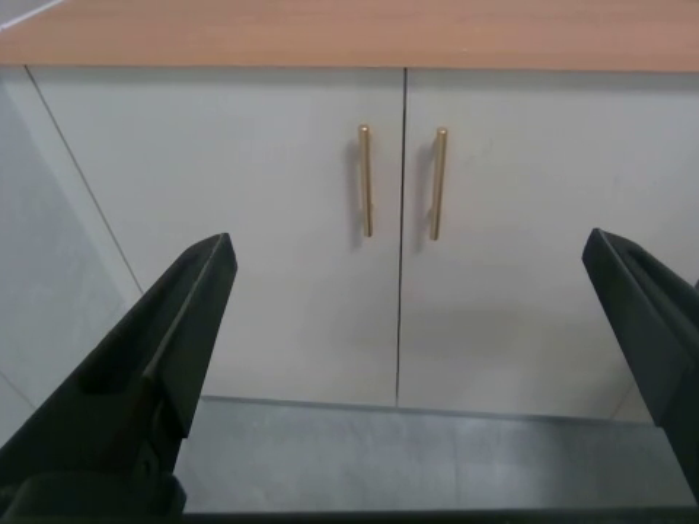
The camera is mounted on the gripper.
[request] Estimate the distance between the camera and the cabinet doors at (x=401, y=219). A rough figure will do. Spell it out.
[reply] sixty-two centimetres
[request] How much farther off is the point at (x=342, y=406) than the point at (x=463, y=28)? A rough figure will do. Spell it out.
[reply] fifty-five centimetres
[request] Camera distance of the point at (x=72, y=77)? A rough figure will do. Spell it out.
[reply] fifty-two centimetres
[request] In this picture, how far from the camera is the point at (x=698, y=136)? A rough figure will do. Spell it out.
[reply] forty-nine centimetres
